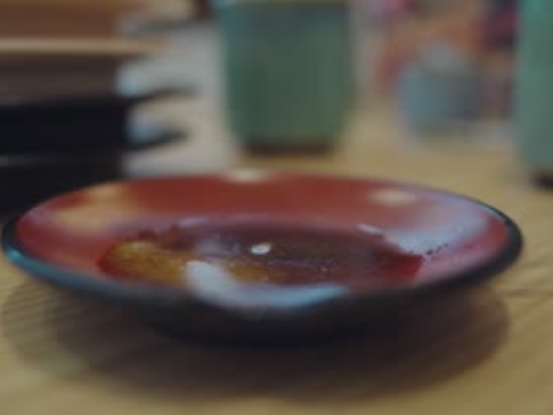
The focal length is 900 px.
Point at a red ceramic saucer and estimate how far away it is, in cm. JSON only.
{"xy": [263, 249], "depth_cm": 20.1}
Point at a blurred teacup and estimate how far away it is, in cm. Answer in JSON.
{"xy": [285, 62], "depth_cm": 38.0}
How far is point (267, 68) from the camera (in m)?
0.38
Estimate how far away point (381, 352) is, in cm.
16.2
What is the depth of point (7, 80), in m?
0.25
